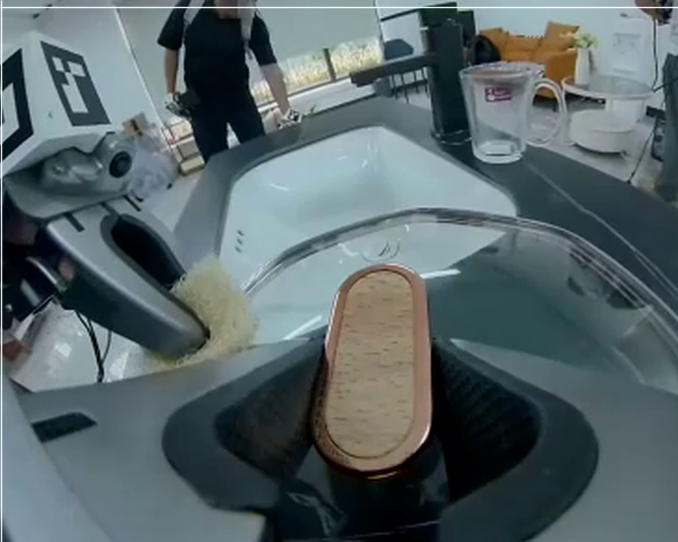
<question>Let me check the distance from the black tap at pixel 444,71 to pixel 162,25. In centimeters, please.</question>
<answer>452.3</answer>
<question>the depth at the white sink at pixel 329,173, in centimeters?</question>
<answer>52.8</answer>
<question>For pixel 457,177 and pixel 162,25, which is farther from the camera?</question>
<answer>pixel 162,25</answer>
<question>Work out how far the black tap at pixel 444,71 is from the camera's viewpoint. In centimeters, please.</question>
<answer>27.5</answer>
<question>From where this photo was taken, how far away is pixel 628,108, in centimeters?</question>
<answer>122.3</answer>
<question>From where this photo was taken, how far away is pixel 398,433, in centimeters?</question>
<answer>7.8</answer>
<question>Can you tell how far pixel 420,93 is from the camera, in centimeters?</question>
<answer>306.1</answer>
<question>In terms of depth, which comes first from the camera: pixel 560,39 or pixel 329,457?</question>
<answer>pixel 329,457</answer>
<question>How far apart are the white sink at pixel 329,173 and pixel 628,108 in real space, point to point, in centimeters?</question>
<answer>251.5</answer>
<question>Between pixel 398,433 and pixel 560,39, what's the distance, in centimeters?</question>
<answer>326.0</answer>
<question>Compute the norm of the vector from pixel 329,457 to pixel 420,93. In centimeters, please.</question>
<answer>393.0</answer>
